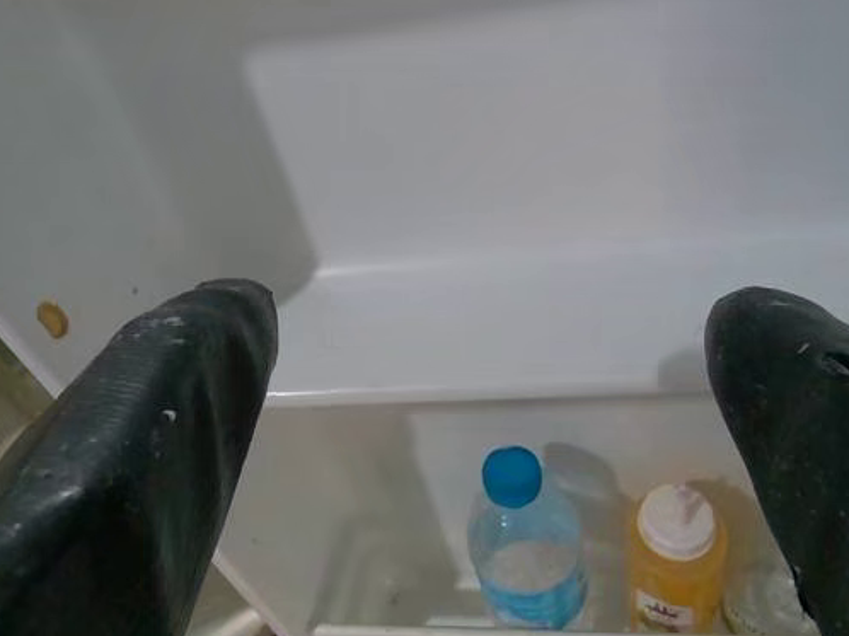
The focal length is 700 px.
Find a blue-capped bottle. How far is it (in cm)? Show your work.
Location: (525, 526)
Endpoints: (469, 546), (580, 532)
Span in pixels = √((580 − 469)² + (546 − 532)²) = 112 px
Actual span ≈ 6.3 cm
Distance from the camera = focal length × actual span / span in pixels = 700 × 6.3 / 112 = 39.4 cm
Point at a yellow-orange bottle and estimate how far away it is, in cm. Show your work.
Location: (675, 532)
Endpoints: (629, 558), (725, 558)
Span in pixels = 725 − 629 = 96 px
Actual span ≈ 5.1 cm
Distance from the camera = focal length × actual span / span in pixels = 700 × 5.1 / 96 = 37.2 cm
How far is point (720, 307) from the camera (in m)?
0.102
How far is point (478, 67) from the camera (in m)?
0.219
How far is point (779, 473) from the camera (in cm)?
8.1
